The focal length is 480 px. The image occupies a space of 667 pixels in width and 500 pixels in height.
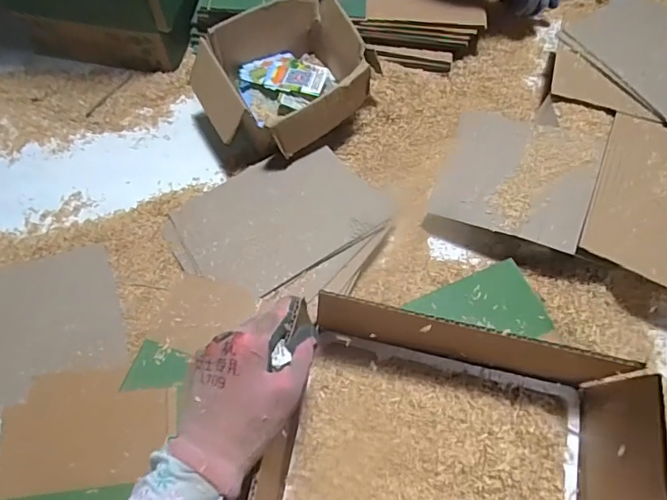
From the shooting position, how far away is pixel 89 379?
1.814 feet

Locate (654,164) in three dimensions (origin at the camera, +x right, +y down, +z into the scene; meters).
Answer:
(0.414, -0.110, 0.640)

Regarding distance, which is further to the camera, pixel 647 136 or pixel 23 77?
pixel 23 77

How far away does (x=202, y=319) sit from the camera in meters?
0.561

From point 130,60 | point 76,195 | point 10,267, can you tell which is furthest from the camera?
point 130,60

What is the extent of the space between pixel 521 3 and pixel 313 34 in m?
0.321

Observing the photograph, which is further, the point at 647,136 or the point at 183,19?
the point at 183,19

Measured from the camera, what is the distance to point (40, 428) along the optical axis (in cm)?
49.8

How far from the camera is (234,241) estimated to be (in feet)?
2.008

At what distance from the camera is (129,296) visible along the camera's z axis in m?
0.600

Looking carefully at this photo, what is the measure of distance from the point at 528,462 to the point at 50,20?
32.88 inches

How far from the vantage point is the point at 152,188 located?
26.92 inches

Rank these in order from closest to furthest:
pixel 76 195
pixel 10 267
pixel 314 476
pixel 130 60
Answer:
pixel 314 476
pixel 10 267
pixel 76 195
pixel 130 60

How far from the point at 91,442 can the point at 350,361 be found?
0.296m

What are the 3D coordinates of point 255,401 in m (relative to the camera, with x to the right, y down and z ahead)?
(-0.050, 0.095, 0.298)

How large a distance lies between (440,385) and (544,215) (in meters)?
0.295

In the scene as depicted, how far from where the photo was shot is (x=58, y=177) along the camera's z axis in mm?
675

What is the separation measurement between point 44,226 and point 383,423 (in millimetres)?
532

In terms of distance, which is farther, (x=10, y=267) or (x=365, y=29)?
(x=365, y=29)

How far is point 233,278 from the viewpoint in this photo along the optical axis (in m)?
0.589

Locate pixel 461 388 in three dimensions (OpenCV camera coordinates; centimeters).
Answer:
(11.4, 12.5, 43.7)

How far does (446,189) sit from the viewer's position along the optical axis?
25.31 inches

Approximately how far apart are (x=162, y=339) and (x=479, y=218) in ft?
1.380
